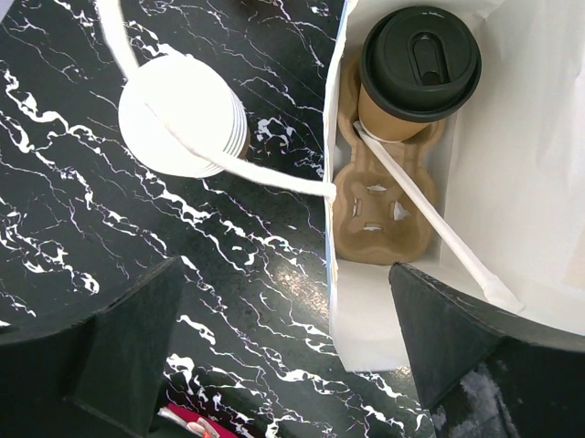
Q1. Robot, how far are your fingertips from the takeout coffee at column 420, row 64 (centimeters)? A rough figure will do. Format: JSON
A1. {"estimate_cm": 19}

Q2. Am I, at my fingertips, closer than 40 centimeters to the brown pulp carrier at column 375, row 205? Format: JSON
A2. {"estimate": true}

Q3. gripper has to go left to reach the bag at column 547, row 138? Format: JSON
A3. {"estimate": false}

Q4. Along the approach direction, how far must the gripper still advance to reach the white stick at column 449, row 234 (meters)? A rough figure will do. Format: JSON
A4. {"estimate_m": 0.08}

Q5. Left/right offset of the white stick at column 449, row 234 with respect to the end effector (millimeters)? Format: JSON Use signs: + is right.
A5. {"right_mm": 116}

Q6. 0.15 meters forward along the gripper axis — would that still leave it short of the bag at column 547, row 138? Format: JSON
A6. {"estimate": false}

